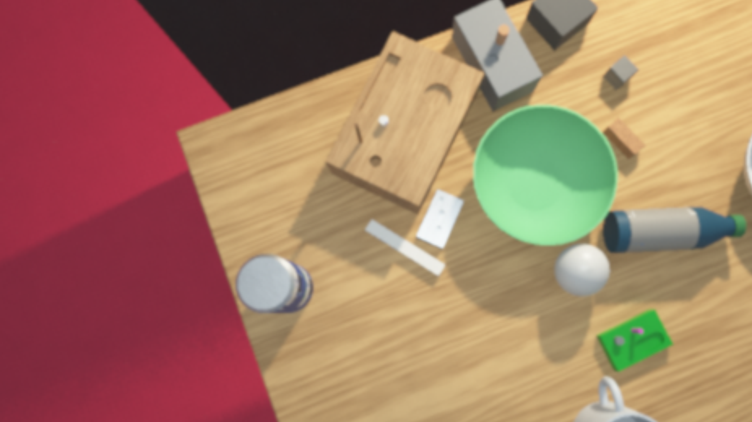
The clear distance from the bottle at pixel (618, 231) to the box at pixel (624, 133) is 76mm.
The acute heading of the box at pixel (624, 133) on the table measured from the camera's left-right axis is 49 degrees.
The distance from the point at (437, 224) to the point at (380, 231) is 76mm.
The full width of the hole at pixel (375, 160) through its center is 16mm.
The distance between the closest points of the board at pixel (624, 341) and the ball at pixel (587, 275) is 56mm.
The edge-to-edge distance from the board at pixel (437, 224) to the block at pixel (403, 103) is 9mm.
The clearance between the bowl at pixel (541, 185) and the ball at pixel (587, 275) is 9mm.
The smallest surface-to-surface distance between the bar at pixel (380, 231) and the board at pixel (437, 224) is 12mm.
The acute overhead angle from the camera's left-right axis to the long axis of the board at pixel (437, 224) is 65 degrees.
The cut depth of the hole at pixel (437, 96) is 6mm.
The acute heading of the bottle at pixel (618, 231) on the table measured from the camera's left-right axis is 2 degrees.
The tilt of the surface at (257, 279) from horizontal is 0 degrees.
